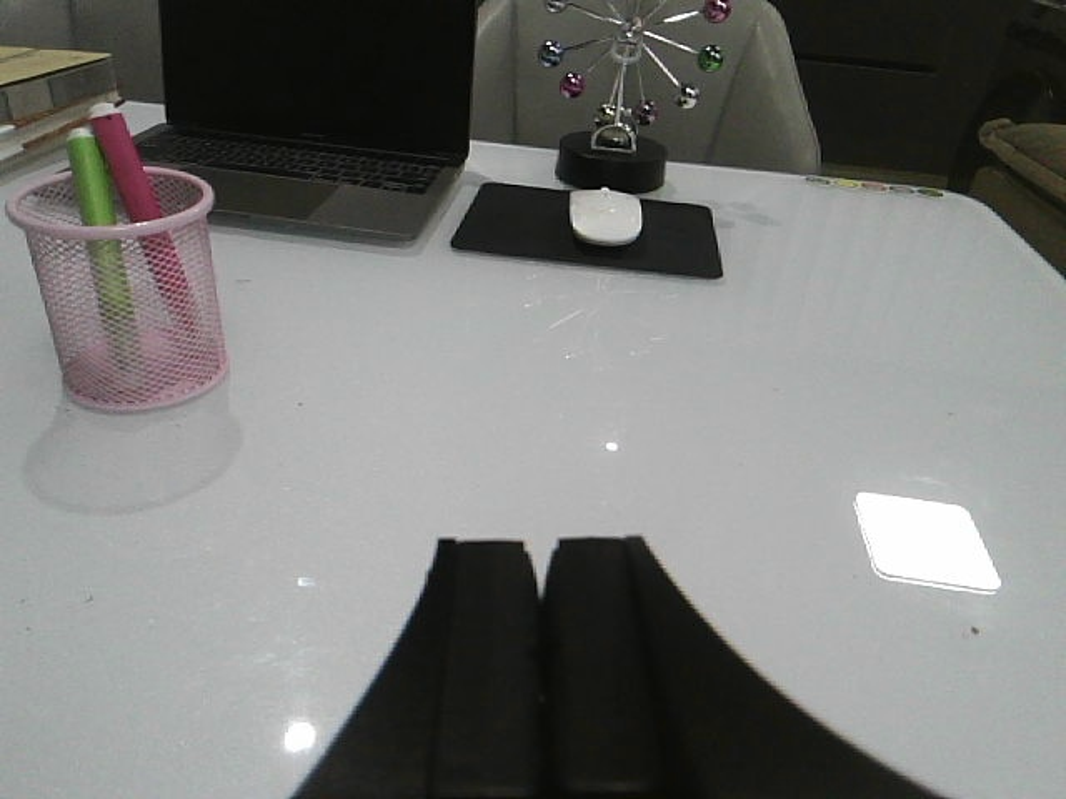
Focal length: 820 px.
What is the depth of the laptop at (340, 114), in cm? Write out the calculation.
True size ≈ 29.6 cm
Endpoints: (166, 104), (468, 122)
Apparent size = √((468 - 166)² + (122 - 104)²) = 303 px
Depth = focal length × true size / apparent size = 820 × 29.6 / 303 = 80.1 cm
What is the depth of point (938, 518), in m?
0.390
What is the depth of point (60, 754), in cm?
25.9
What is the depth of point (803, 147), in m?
0.881
